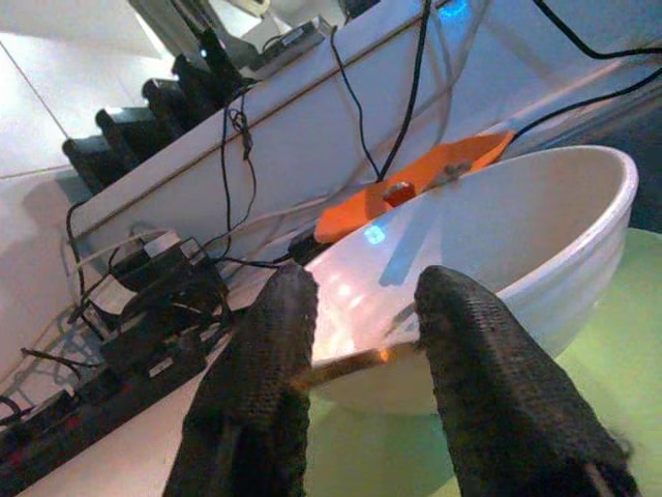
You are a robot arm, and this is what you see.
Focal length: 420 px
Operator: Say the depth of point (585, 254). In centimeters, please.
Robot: 11.0 cm
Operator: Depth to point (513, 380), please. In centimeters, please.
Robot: 6.1 cm
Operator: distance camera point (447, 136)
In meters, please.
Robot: 0.545 m
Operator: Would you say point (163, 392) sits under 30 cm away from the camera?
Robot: No
